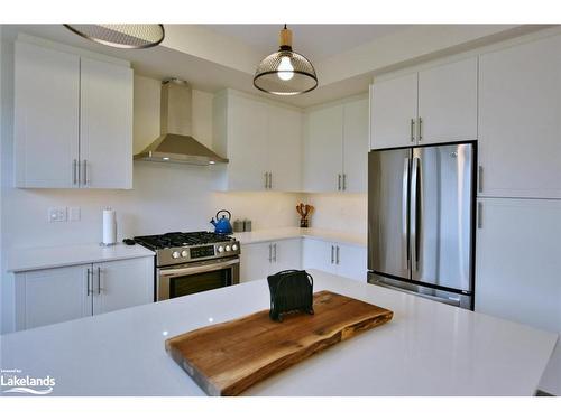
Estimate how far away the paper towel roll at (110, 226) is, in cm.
260.4
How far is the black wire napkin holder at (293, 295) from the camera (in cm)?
116.4
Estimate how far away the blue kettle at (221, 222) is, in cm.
339.1
